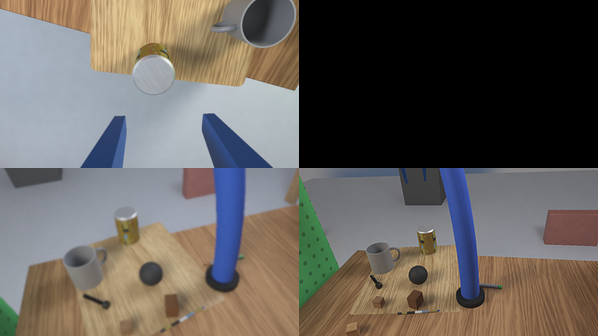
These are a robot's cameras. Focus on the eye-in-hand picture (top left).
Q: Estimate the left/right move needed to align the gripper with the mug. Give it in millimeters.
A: right 211 millimeters
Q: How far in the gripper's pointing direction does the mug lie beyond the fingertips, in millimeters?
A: approx. 297 millimeters
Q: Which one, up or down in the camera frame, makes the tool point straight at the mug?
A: up
